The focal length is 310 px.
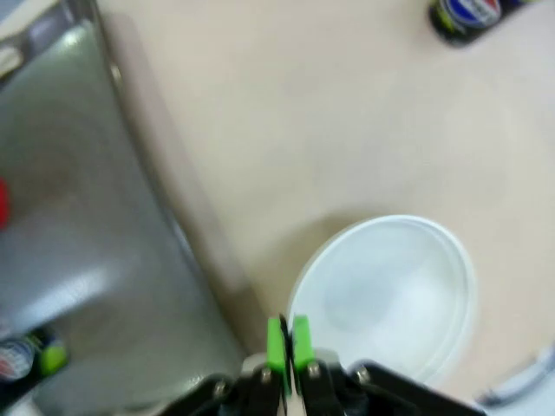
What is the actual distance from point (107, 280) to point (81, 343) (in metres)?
0.073

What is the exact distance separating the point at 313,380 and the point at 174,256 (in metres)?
0.147

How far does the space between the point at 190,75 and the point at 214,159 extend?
0.201 feet

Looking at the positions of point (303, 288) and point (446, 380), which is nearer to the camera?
point (303, 288)

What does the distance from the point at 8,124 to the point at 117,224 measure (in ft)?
0.460

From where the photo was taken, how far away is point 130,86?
19.4 cm

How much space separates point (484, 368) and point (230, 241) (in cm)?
26.1

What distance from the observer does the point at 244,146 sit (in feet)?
0.665

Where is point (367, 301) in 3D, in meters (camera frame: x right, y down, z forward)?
(0.058, 0.052, 0.178)

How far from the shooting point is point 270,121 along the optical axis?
201 mm

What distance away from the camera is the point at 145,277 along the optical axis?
209mm

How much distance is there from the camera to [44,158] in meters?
0.195

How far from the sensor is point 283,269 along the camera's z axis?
0.212 meters

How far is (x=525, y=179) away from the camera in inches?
8.27

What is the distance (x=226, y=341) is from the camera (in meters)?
0.216

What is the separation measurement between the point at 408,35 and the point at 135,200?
0.233 meters

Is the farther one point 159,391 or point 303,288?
point 159,391

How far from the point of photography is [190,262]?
0.681 feet

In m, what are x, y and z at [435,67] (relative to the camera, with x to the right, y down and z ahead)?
(0.126, -0.113, 0.199)

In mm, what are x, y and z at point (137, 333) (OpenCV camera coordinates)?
(-103, 92, 217)
